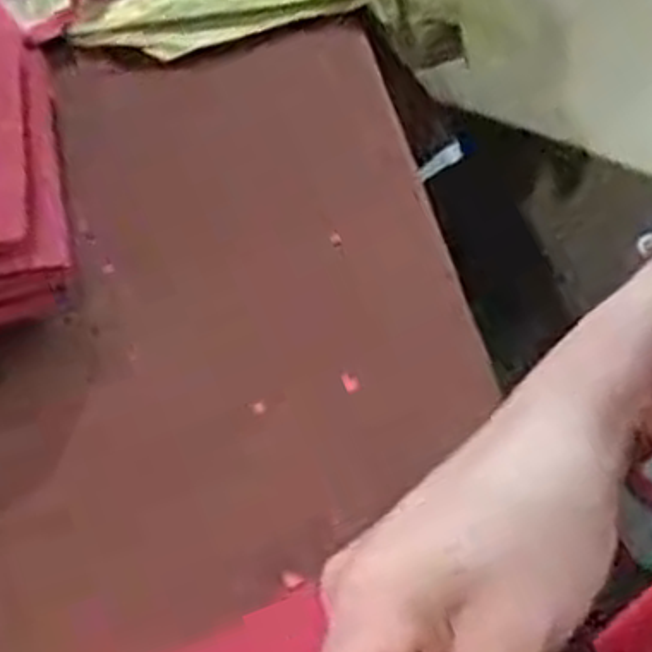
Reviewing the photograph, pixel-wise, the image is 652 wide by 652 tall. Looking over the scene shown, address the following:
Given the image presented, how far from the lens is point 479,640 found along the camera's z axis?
11.36 inches

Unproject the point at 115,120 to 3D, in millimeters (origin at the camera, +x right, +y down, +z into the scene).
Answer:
(-97, -95, 536)

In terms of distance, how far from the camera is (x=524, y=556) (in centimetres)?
29.3

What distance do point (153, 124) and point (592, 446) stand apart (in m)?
0.31

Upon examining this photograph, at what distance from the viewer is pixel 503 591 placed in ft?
0.95

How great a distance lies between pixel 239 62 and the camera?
57.2 cm

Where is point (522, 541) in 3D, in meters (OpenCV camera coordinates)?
(0.048, 0.052, 0.294)

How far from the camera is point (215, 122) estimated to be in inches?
21.73

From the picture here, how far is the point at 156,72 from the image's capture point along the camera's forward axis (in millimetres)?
560

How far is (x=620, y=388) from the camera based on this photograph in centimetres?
31.5

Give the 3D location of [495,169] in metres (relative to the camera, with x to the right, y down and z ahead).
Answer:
(0.129, -0.120, 0.894)

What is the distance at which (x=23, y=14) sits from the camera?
1.918 ft

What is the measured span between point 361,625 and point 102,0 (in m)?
0.40

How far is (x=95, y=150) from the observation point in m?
0.52
